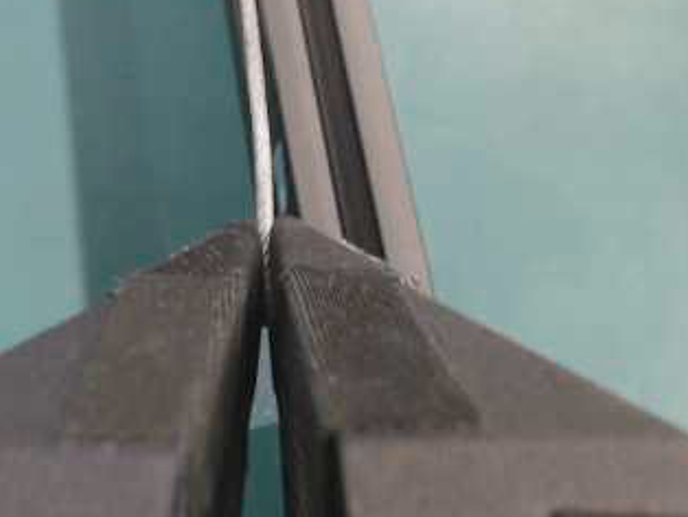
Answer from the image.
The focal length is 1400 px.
Input: what's the real distance the spot at pixel (434, 115) to the spot at pixel (310, 9)
Use inches.
Output: 1.9 inches
Input: Report the point-to-point distance between the spot at pixel (125, 167) and the spot at pixel (524, 375). Use inches.
Output: 6.9 inches
Input: How far into the scene is the spot at pixel (310, 9), counting from the camera (inches)?
Output: 9.4 inches
Input: closer to camera: the spot at pixel (562, 49) or the spot at pixel (524, 375)?
Output: the spot at pixel (524, 375)
Input: Roughly how far is the spot at pixel (496, 3) from the spot at pixel (675, 296) in the actual scene (inches)?
Output: 2.8 inches
